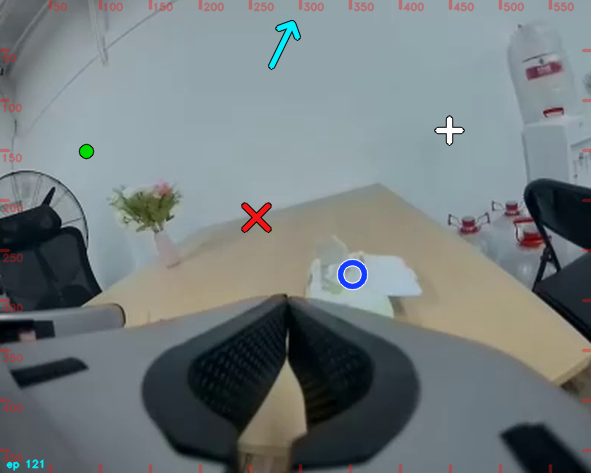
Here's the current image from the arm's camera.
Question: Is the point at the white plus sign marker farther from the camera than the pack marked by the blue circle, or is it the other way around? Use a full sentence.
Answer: Measured from the camera, the farther of the point at the white plus sign marker and the pack marked by the blue circle is the point at the white plus sign marker.

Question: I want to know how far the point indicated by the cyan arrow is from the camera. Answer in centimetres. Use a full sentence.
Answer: The distance from the camera to the point indicated by the cyan arrow is 77.5 cm.

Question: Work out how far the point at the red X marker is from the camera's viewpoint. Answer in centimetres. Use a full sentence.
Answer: The distance between the lens and the point at the red X marker is 106.9 cm.

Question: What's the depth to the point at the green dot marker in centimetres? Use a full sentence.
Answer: The distance from the camera to the point at the green dot marker is 120.8 cm.

